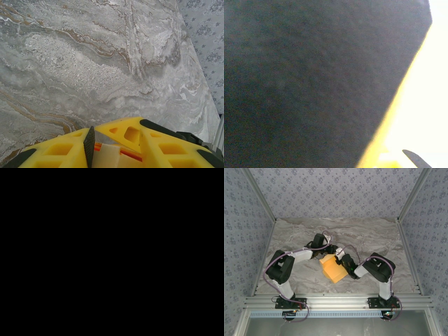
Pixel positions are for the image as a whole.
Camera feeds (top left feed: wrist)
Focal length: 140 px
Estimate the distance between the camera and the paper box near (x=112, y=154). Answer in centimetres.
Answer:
Estimated at 9.4 cm.
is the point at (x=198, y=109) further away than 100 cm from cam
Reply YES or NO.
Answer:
NO
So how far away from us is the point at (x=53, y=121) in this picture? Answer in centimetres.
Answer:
About 15.2 cm.
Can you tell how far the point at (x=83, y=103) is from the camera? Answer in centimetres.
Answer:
17.9 cm from the camera.
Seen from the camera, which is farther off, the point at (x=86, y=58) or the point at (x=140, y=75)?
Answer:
That's the point at (x=140, y=75).
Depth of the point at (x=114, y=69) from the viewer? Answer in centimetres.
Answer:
Around 22.9 cm.
